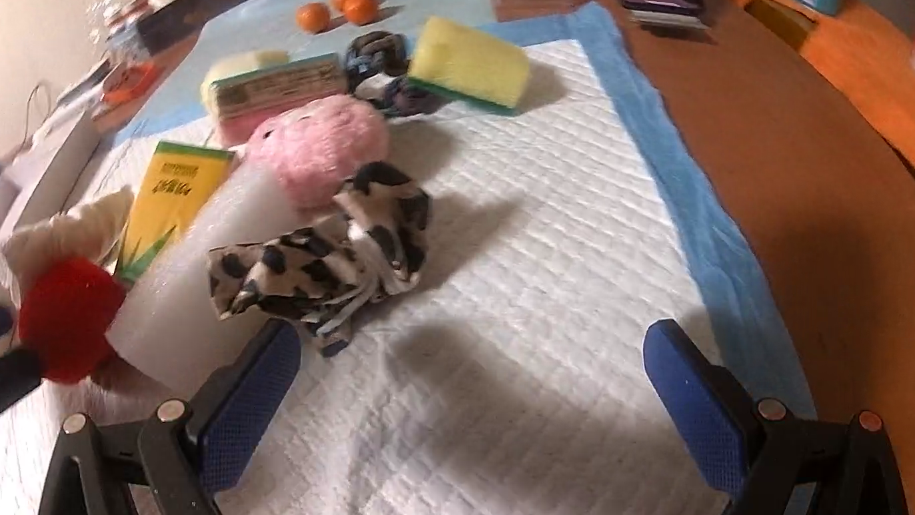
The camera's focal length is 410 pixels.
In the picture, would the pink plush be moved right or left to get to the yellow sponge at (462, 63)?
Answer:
right
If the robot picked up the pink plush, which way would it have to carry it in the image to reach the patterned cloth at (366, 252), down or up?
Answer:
down
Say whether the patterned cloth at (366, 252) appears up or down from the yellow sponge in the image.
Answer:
down
